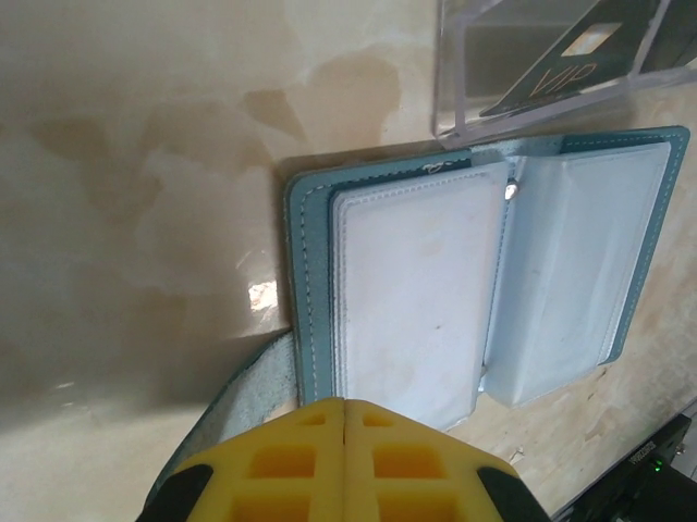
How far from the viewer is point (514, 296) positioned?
148mm

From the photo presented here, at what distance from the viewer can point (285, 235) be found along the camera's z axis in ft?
0.334

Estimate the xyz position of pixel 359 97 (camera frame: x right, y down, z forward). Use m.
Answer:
(0.004, -0.039, 0.099)

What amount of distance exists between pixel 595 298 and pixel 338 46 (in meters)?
0.132

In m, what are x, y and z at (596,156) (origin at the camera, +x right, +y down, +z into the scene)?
(0.079, -0.034, 0.132)

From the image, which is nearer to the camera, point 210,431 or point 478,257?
point 210,431

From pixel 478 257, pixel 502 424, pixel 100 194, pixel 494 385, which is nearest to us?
pixel 100 194

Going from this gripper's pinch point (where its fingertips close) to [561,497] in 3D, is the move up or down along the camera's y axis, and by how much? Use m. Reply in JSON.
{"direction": "down", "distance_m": 0.135}

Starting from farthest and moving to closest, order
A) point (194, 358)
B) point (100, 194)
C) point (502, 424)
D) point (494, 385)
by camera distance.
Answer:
point (502, 424) → point (494, 385) → point (194, 358) → point (100, 194)

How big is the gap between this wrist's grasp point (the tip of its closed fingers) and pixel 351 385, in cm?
2.8

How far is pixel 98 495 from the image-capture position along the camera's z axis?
0.099 m

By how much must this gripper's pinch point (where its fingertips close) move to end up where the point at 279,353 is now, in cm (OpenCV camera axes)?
(-1.7, -1.1, 1.7)

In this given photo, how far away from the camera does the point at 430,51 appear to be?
10.5 centimetres

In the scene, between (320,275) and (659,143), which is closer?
(320,275)

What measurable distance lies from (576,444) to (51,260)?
317 mm

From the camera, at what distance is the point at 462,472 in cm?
6.3

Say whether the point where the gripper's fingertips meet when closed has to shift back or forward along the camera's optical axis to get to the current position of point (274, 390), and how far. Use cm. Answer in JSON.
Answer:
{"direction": "forward", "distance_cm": 2.0}

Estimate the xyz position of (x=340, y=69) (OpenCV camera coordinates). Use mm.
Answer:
(0, -43, 94)

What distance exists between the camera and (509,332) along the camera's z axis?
0.506 feet

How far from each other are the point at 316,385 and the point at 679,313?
309 mm

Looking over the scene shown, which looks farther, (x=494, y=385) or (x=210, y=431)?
(x=494, y=385)

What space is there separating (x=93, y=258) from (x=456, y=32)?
0.099 meters

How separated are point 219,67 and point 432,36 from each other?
5.4 centimetres

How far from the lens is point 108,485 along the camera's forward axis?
100mm

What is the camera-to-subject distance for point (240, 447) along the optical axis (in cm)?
7.0

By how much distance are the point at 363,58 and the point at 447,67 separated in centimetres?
2.6

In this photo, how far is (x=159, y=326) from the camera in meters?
0.093
